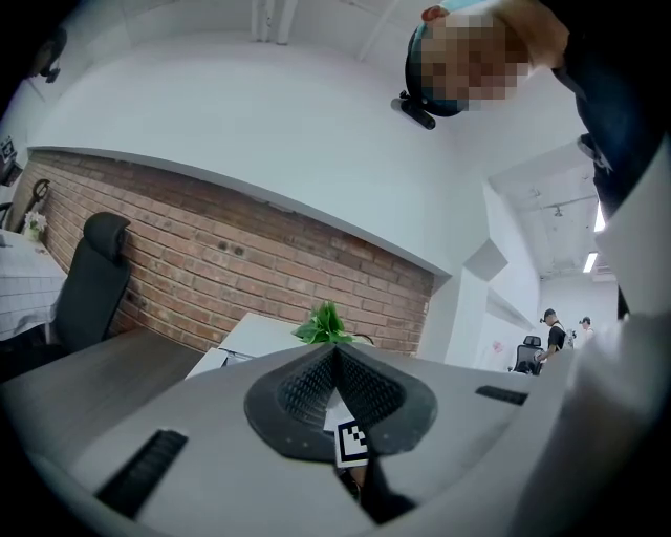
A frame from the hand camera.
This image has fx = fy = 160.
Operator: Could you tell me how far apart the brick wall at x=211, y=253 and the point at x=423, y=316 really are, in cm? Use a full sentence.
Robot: The 3D distance between the brick wall at x=211, y=253 and the point at x=423, y=316 comes to 113.2 cm.
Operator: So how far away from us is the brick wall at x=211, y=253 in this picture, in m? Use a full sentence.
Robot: In this image, the depth of the brick wall at x=211, y=253 is roughly 0.528 m.
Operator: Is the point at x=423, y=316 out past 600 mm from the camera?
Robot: yes
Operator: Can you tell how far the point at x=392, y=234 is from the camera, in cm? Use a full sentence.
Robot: Seen from the camera, the point at x=392, y=234 lies at a depth of 66.2 cm.
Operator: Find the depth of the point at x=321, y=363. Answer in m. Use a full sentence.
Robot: The point at x=321, y=363 appears at a camera distance of 0.087 m.
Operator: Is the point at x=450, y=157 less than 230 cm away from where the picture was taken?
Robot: yes
